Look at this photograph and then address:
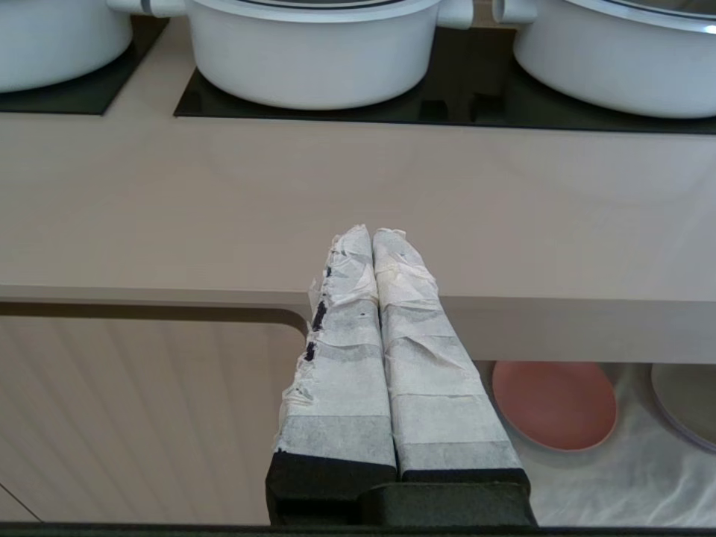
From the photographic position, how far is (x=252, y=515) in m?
0.698

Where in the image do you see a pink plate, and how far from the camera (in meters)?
(554, 404), 0.797 meters

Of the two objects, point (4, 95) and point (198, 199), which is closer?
point (198, 199)

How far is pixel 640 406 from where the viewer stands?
80.1 cm

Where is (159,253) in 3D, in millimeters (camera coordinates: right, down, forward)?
(-166, -13, 398)

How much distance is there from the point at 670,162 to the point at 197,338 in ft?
1.741

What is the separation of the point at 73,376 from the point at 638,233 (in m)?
0.539

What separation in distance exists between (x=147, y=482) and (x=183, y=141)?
0.435m

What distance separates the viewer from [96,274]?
377mm

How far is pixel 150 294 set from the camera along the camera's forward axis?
373mm

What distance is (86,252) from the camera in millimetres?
393

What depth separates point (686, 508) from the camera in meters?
0.738

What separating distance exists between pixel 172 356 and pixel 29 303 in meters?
0.122

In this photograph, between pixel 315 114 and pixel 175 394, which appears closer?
pixel 175 394

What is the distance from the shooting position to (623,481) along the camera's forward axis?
0.746 m

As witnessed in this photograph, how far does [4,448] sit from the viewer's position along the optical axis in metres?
0.536

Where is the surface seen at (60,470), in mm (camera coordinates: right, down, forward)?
(-373, 254, 582)

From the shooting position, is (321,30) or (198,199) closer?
(198,199)
